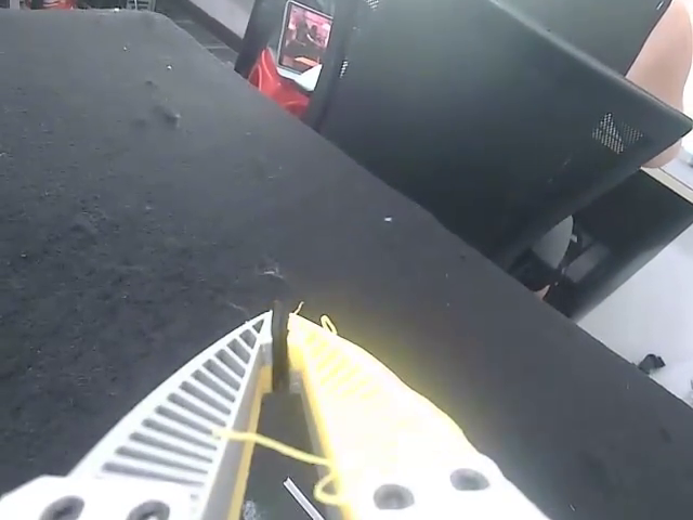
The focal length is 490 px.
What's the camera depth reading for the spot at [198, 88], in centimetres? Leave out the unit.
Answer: 57.2
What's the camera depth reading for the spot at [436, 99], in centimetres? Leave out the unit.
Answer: 74.3
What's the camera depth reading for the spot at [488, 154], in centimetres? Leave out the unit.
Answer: 74.7
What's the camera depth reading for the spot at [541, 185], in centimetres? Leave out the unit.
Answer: 73.0
